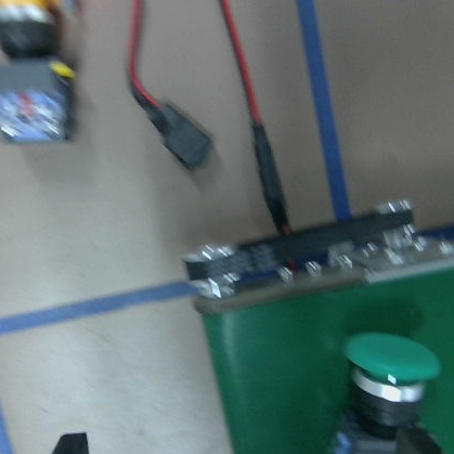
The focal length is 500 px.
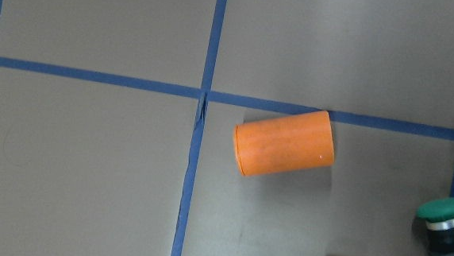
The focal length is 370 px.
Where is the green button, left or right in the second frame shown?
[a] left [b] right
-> b
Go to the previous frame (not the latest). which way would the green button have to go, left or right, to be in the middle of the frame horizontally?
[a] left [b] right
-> a
